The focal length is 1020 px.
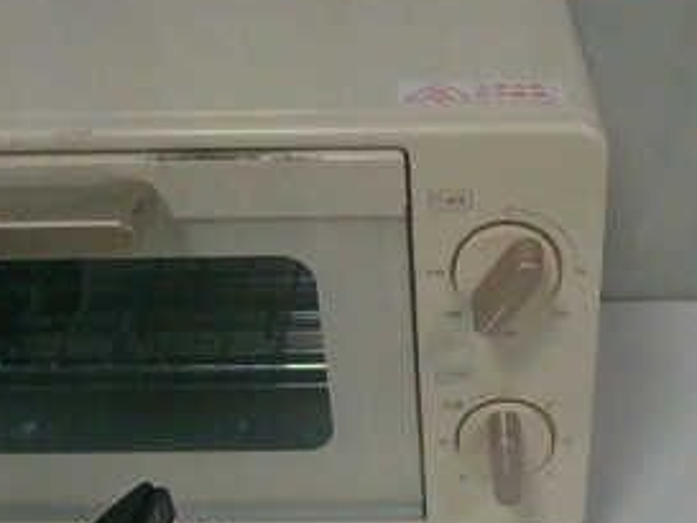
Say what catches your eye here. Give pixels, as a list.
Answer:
- oven [131, 95]

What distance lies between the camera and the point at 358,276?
34.5 centimetres

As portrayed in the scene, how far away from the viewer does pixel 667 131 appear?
520mm

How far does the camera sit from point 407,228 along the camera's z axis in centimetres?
33.6

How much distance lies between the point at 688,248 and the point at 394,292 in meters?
0.279

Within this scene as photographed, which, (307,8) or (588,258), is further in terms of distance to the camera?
(307,8)

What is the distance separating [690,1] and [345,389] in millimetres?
263

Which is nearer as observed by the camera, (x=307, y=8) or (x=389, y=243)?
(x=389, y=243)

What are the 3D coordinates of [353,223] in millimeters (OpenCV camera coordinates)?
(2, -12, 334)

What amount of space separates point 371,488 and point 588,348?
104 mm

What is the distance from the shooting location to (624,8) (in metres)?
0.482

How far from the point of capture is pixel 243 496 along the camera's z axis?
1.333 feet

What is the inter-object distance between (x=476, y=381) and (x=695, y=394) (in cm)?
20.5

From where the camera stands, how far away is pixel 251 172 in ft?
1.062

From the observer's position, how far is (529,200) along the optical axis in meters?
0.325

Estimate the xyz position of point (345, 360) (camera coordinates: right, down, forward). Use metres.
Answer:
(0.000, 0.036, 0.366)

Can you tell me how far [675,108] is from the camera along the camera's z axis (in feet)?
1.679
